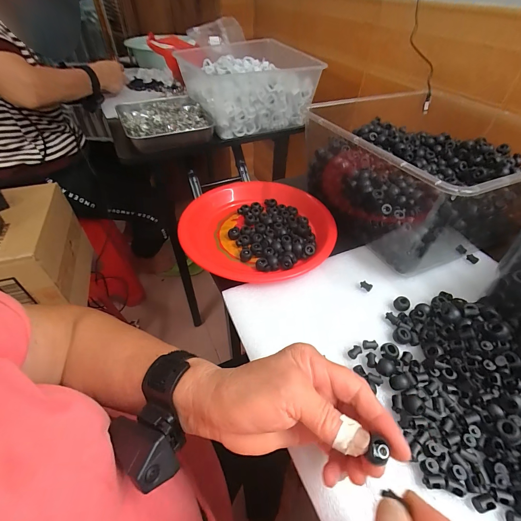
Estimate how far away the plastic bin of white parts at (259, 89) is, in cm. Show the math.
Endpoints: (186, 90), (326, 66)
Physical span ~ 38.2 cm
Span in the image = sqrt((326 - 186)**2 + (90 - 66)**2) = 142 px
Focal length ~ 280 px
Distance = focal length * physical span / span in the image = 280 * 38.2 / 142 = 75.3 cm
